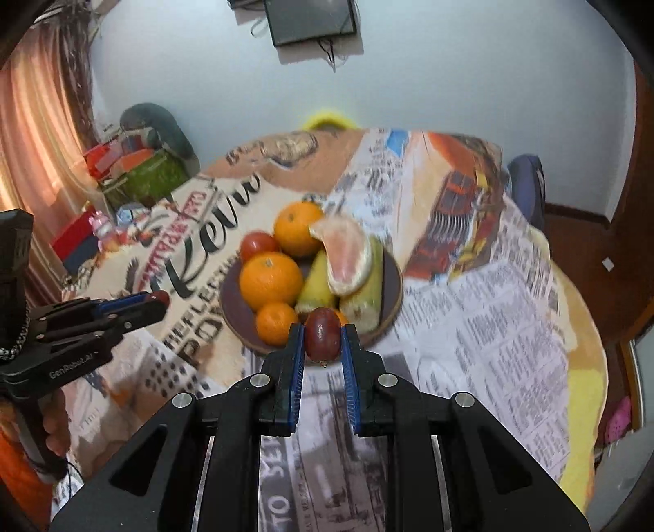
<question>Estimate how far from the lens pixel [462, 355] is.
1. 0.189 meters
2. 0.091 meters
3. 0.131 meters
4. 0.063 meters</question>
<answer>1.</answer>
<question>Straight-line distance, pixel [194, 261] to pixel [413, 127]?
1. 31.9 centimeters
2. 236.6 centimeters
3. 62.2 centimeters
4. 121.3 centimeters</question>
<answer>4.</answer>
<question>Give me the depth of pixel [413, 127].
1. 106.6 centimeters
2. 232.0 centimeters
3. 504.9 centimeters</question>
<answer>1.</answer>
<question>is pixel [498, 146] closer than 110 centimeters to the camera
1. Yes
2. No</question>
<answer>1.</answer>
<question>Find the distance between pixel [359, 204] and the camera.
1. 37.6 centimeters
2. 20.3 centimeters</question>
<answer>1.</answer>
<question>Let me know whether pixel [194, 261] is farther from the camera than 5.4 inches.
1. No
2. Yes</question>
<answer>2.</answer>
